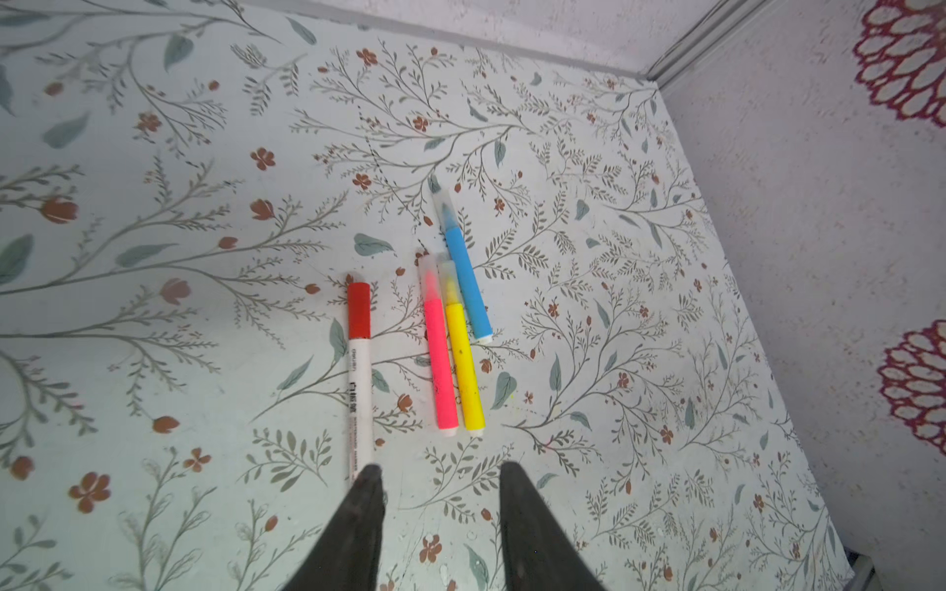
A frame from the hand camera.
| nearest fingertip candidate the blue pen at (468, 281) vs the white pen at (360, 378) | the white pen |
| the pink pen at (439, 358) lateral offset from jaws | left by 0.3 centimetres |
| fingertip plane to the pink pen at (439, 358) | 14.8 centimetres |
